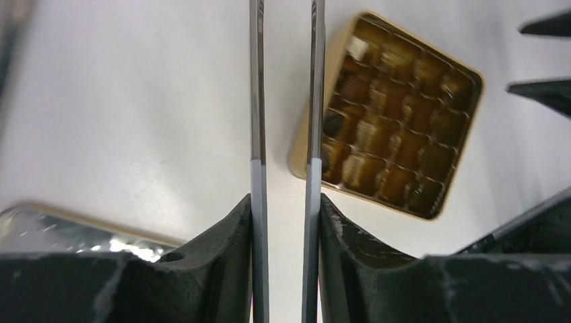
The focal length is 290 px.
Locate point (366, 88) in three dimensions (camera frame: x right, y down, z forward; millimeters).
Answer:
(84, -81, 319)

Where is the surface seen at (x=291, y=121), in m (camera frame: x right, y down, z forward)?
(0.002, -0.047, 0.332)

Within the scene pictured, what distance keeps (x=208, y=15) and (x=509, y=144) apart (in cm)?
44.4

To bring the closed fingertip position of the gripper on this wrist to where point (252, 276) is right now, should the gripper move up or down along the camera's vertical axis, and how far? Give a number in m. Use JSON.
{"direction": "down", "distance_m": 0.025}

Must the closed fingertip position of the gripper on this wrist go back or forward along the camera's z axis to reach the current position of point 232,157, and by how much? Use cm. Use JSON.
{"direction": "forward", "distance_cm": 16.8}

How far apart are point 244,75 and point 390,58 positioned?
0.531 feet

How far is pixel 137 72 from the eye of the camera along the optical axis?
0.285 m

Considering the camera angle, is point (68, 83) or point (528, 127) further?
point (528, 127)

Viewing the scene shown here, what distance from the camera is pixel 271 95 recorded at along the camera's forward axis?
32.3 centimetres

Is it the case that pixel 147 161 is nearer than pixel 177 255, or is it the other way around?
pixel 177 255

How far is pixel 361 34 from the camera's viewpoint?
0.998 ft

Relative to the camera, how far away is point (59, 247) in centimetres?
27.8

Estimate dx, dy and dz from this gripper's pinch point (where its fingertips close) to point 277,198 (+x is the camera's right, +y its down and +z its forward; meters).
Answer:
(-0.012, 0.023, 0.186)

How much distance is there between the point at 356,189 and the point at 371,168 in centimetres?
3.1

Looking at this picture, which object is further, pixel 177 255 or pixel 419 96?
pixel 419 96

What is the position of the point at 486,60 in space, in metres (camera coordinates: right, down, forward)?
(0.273, -0.141, 0.400)

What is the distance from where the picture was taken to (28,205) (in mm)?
270

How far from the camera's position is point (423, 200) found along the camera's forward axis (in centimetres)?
33.5

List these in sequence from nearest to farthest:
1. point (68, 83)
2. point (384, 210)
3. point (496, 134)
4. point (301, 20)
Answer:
point (68, 83)
point (301, 20)
point (384, 210)
point (496, 134)

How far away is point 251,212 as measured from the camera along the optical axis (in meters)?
0.116

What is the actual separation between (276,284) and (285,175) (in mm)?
130

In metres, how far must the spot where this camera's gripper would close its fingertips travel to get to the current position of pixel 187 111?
0.198

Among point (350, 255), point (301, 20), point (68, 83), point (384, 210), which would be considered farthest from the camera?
point (384, 210)

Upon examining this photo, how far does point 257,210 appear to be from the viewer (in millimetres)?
126

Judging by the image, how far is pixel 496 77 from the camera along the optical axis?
40.7 centimetres

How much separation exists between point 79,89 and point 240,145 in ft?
0.525

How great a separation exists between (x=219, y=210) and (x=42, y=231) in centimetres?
16.4
